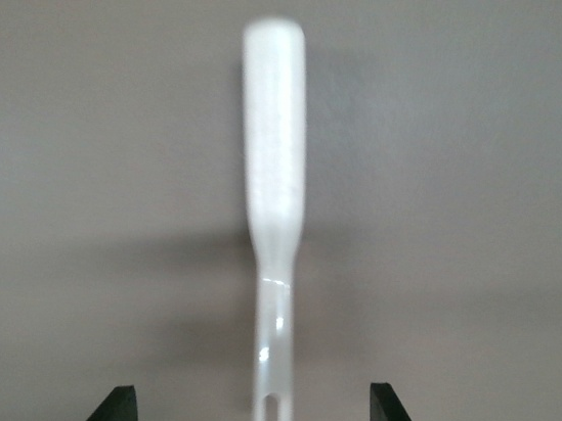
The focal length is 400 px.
### Lateral shift needed to align the end effector with the brush handle seen at x=273, y=41?
8 millimeters right

### What's the remaining forward stroke to the brush handle seen at x=273, y=41?
about 104 millimeters

### From the hand camera, give the brush handle seen at x=273, y=41's vertical offset from the gripper centerline.
178 millimeters up

